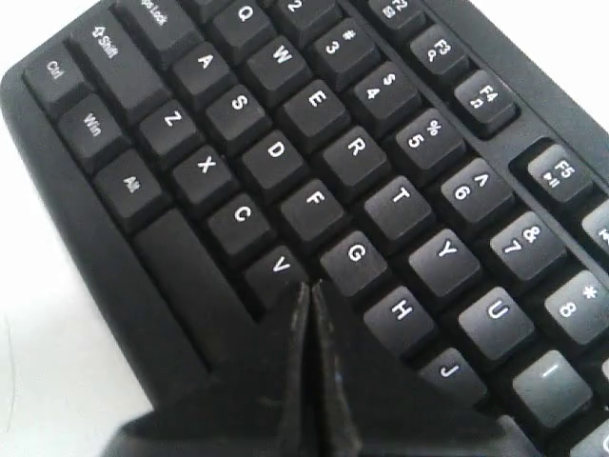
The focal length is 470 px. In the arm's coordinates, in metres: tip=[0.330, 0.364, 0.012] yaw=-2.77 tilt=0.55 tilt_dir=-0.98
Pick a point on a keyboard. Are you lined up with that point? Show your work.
Keyboard: at (225, 151)
Spot straight below the gripper: (311, 338)
Offset right in the image: about -0.027 m
Offset up in the image: about 0.054 m
Image right, in the arm's axes = (cos(yaw), sin(yaw)) = (cos(-2.77), sin(-2.77)) = (-0.932, -0.363)
Image up, in the arm's axes = (-sin(yaw), cos(yaw)) = (0.363, -0.932)
Move = offset right * image right + offset up * image up = -0.027 * (-0.932, -0.363) + 0.054 * (0.363, -0.932) = (0.045, -0.041) m
Target = tip + move = (0.330, 0.364) + (0.045, -0.041) = (0.375, 0.323) m
Distance to move = sqrt(0.045^2 + (-0.041)^2) = 0.061 m
Lined up (within 0.02 m)? 0.061 >= 0.02, so no
